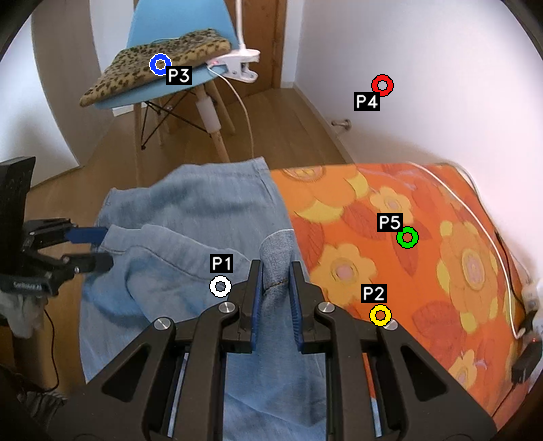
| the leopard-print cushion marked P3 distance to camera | 29.4 cm |
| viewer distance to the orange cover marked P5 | 20.2 cm |
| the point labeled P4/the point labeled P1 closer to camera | the point labeled P1 |
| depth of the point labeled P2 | 15.2 cm |
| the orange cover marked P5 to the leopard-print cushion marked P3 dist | 50.8 cm |
